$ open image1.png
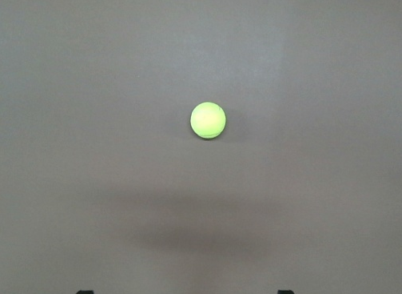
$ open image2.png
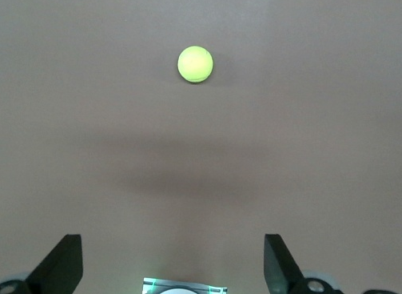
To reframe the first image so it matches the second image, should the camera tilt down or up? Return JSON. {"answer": "down"}
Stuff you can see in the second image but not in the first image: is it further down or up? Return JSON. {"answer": "down"}
